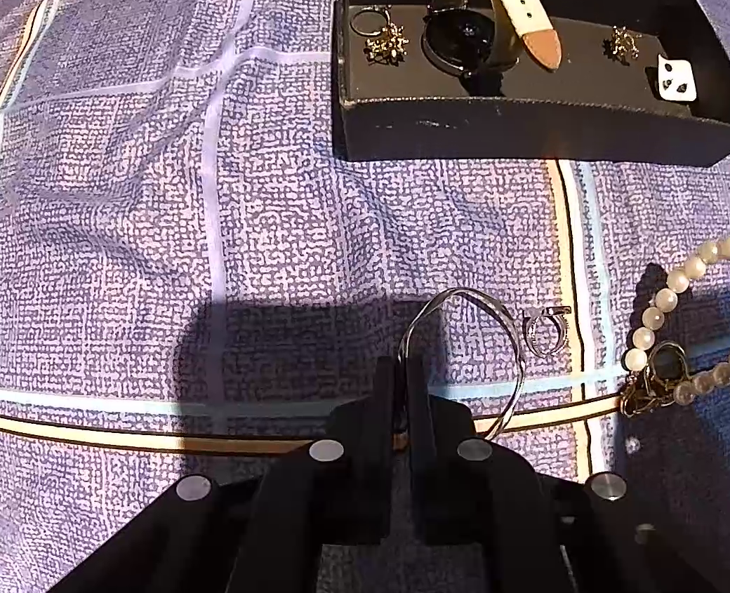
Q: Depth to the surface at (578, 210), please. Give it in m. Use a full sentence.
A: The surface at (578, 210) is at a depth of 0.168 m.
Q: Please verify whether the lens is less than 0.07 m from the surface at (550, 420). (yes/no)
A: No
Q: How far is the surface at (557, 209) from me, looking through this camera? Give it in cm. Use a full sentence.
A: In this image, the depth of the surface at (557, 209) is roughly 16.7 cm.
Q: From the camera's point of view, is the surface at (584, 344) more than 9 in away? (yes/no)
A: No
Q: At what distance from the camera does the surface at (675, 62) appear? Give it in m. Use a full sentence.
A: The range from the camera to the surface at (675, 62) is 0.170 m.
